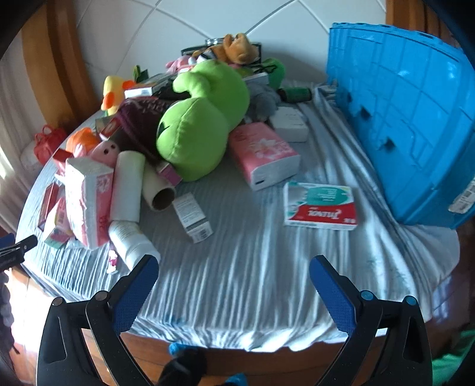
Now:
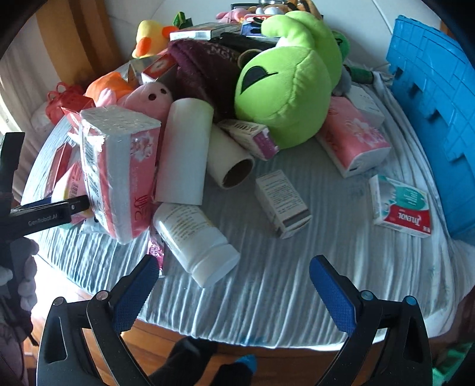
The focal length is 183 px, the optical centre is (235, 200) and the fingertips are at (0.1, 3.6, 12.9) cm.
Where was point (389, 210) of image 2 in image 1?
[297, 210]
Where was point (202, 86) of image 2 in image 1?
[136, 139]
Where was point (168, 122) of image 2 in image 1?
[116, 168]
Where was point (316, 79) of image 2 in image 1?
[196, 123]
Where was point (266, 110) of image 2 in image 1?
[165, 153]
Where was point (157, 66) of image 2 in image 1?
[109, 127]
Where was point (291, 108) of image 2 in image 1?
[178, 149]
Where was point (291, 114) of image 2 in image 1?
[179, 153]
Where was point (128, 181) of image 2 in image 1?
[95, 205]
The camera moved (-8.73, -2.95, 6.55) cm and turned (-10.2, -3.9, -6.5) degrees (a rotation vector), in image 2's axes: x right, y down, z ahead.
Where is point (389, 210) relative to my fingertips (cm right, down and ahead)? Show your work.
In image 1: (297, 210)
Lens distortion: too large to triangulate
Estimated depth ≈ 16.5 cm
Right of the camera ≈ 18.9 cm
Down from the camera ≈ 1.2 cm
Offset = (right, down, depth) - fingertips = (18.9, 1.2, 16.5) - (0.1, 3.6, 12.9) = (18.8, -2.4, 3.6) cm
Between the fingers? no
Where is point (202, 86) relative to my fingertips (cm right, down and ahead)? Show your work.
In image 1: (136, 139)
Lens distortion: too large to triangulate
Estimated depth ≈ 16.2 cm
Right of the camera ≈ -3.5 cm
Down from the camera ≈ -11.8 cm
Offset = (right, down, depth) - fingertips = (-3.5, -11.8, 16.2) - (0.1, 3.6, 12.9) = (-3.6, -15.4, 3.3) cm
Between the fingers? no
